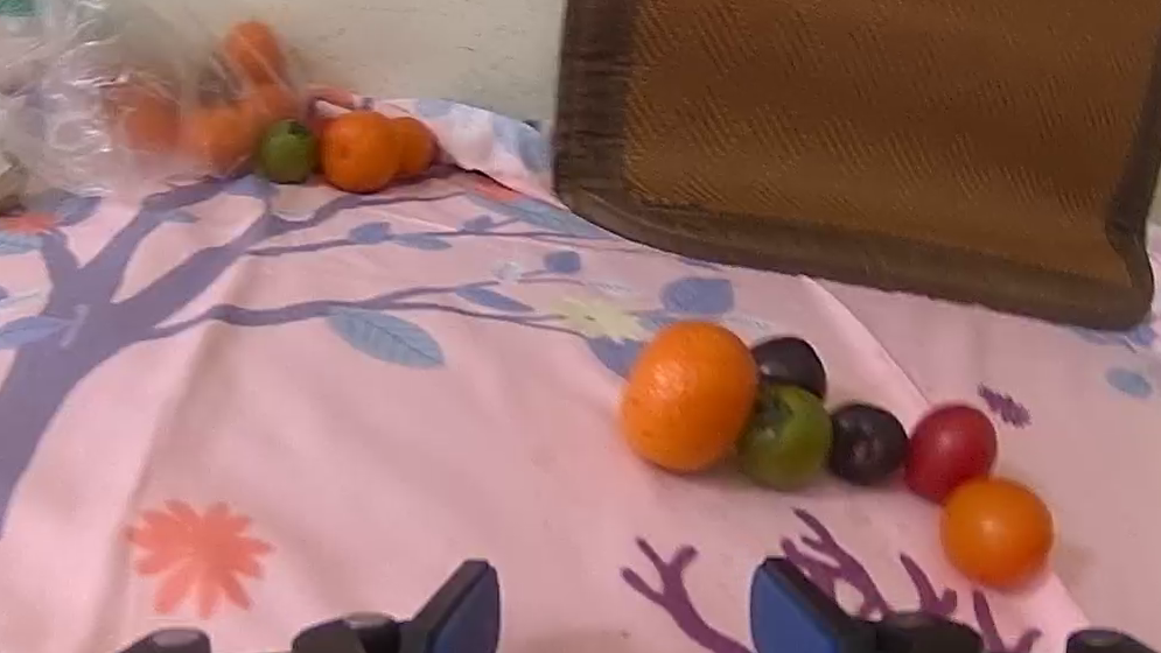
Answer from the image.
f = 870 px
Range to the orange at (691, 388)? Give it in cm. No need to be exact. roughly 22cm
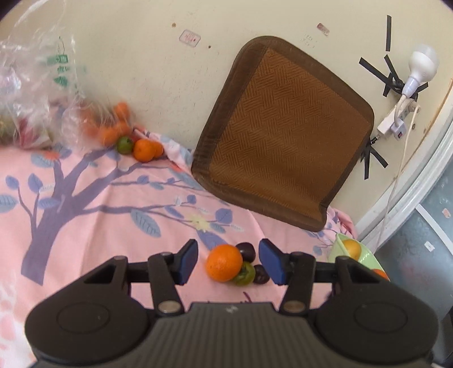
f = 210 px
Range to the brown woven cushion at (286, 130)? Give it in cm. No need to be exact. roughly 42cm
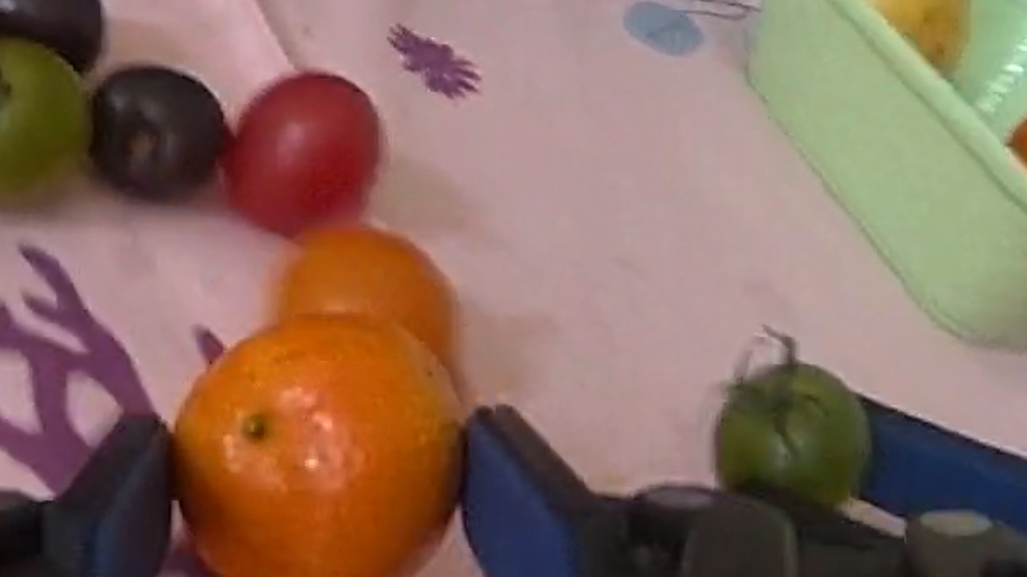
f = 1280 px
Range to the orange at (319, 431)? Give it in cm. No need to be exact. roughly 14cm
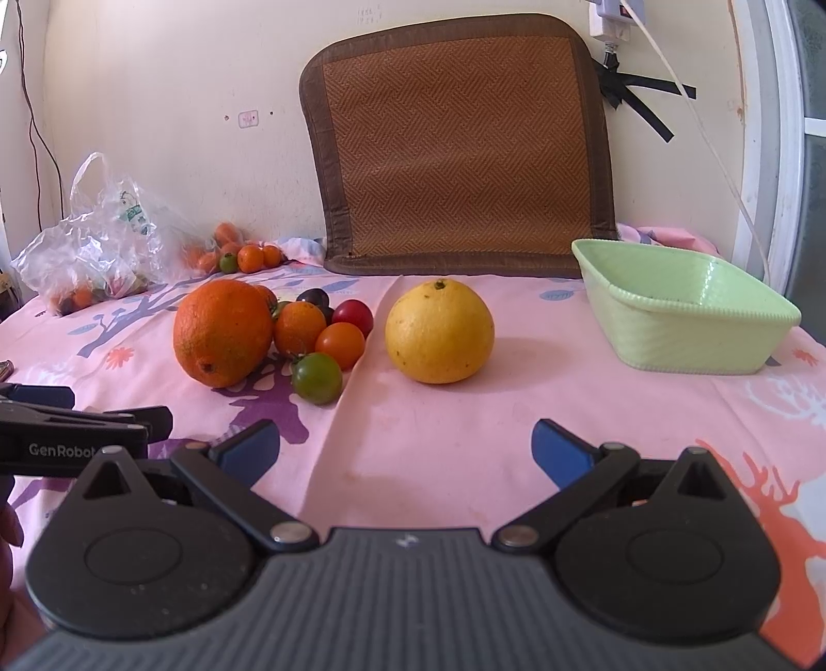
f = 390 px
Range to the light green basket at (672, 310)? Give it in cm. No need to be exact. roughly 18cm
